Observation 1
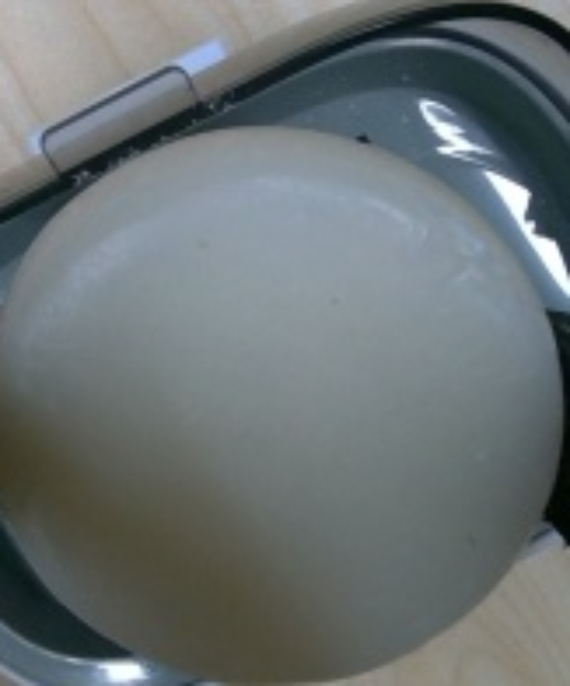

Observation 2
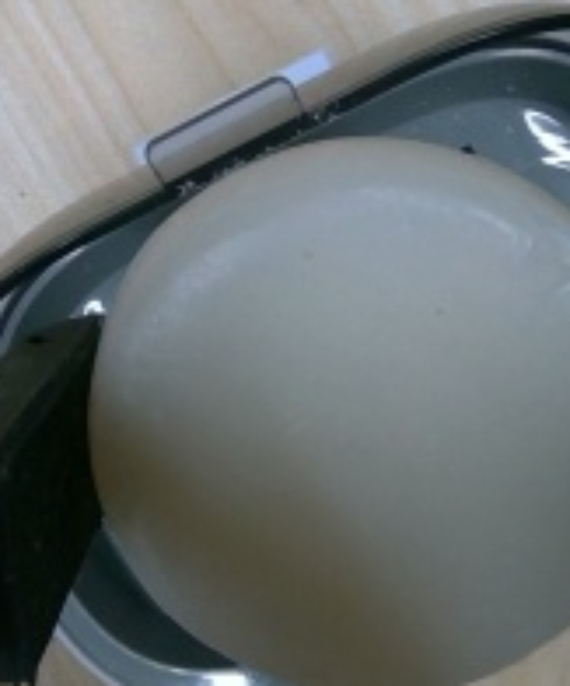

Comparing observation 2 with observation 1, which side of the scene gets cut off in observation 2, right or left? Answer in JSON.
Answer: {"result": "right"}
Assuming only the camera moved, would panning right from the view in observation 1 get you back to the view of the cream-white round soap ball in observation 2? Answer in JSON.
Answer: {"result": "no"}
